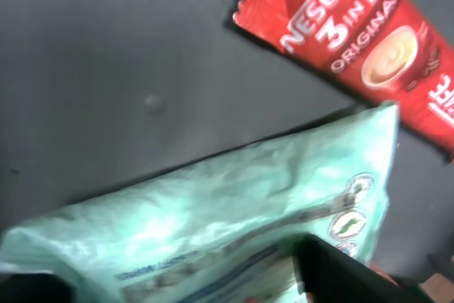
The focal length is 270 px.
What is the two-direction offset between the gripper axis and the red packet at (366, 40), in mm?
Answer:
50 millimetres right; 67 millimetres up
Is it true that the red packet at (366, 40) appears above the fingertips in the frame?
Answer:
yes
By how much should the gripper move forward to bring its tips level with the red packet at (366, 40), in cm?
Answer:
1.5 centimetres
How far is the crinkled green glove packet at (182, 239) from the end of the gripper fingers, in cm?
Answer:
2.2 centimetres
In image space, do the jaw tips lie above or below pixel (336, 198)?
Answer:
below
